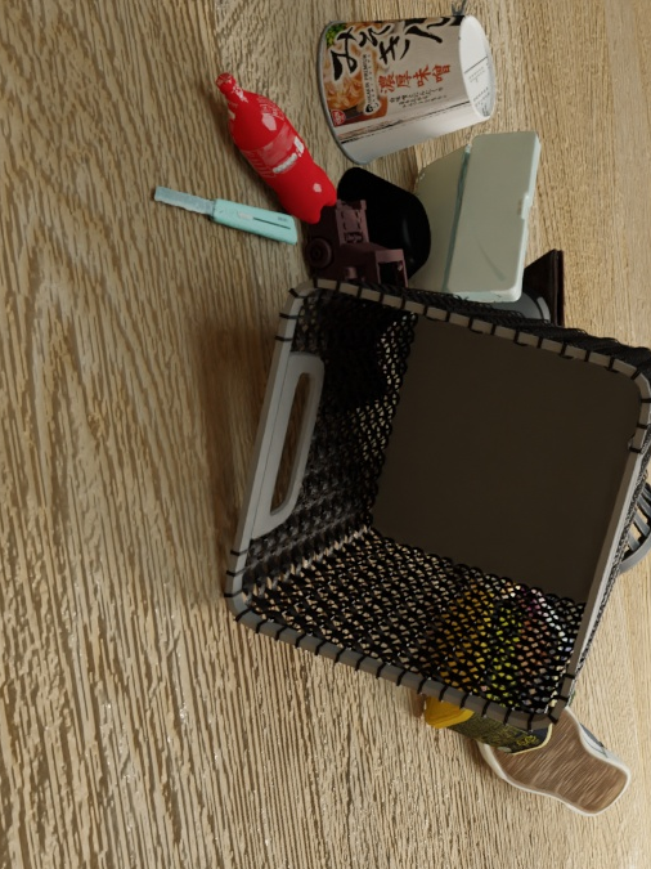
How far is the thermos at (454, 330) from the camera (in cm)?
119.6
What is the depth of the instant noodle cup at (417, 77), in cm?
102.2
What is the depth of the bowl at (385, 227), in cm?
104.7
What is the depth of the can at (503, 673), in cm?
112.9
